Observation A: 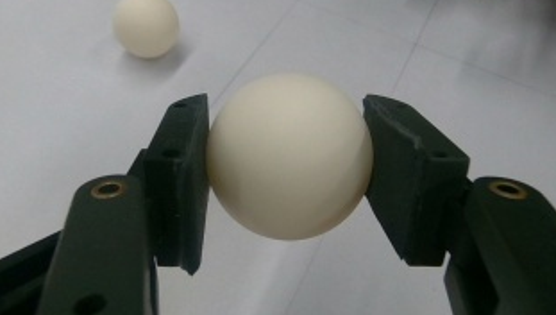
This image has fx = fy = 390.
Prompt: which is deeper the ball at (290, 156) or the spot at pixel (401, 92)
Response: the spot at pixel (401, 92)

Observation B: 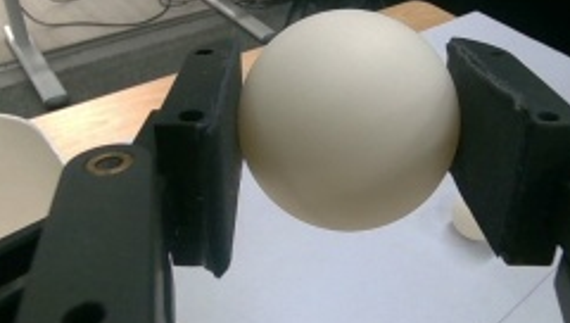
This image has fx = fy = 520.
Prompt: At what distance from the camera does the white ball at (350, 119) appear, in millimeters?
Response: 97 mm

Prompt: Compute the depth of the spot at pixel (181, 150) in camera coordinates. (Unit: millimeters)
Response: 81 mm

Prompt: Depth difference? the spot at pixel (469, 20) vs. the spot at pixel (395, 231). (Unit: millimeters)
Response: 288 mm

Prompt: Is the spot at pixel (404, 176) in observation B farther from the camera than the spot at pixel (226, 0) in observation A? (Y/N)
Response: N

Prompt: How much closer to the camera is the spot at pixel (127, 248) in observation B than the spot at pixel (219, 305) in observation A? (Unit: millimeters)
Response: 108 mm

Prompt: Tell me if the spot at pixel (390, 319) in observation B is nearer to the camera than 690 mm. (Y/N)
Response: Y

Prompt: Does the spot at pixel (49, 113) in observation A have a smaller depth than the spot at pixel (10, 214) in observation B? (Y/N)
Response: Y

